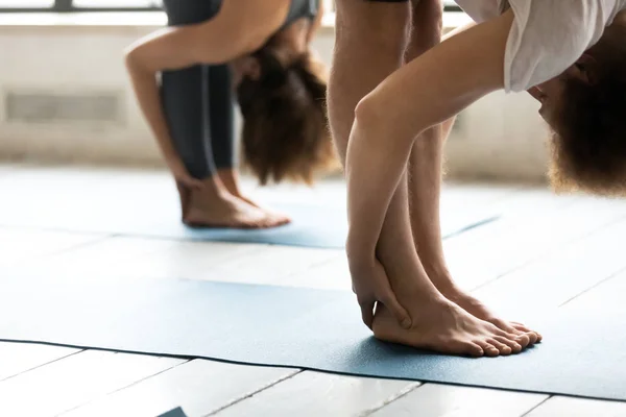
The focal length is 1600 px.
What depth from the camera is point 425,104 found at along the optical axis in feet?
7.25

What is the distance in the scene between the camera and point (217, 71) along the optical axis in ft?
14.3

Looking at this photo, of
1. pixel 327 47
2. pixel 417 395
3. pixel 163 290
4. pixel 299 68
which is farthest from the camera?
pixel 327 47

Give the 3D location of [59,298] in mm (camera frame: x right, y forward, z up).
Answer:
(-492, 3117, -175)

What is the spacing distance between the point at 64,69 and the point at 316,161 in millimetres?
2667

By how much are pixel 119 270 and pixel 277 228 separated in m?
0.82

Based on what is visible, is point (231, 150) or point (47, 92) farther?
point (47, 92)

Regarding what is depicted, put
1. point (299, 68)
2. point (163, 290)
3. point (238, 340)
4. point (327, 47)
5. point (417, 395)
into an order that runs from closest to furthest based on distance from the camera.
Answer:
point (417, 395) < point (238, 340) < point (163, 290) < point (299, 68) < point (327, 47)

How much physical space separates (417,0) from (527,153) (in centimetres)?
297

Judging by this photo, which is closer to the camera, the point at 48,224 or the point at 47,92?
the point at 48,224

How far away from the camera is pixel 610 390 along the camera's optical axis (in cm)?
225

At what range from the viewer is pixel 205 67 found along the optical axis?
4.30 meters

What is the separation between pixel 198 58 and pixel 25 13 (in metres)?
3.09

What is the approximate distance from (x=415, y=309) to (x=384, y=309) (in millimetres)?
77

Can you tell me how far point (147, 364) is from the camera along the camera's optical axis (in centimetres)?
249

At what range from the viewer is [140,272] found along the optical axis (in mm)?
3505

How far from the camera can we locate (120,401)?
2247 mm

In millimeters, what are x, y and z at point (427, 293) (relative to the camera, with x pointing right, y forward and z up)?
(185, 2597, -138)

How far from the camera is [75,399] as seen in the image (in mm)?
2263

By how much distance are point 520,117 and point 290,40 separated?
61.7 inches

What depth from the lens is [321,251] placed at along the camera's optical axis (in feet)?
12.6

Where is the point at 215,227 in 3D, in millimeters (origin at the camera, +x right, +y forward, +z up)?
(-260, 4274, -51)

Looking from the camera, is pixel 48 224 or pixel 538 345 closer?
pixel 538 345
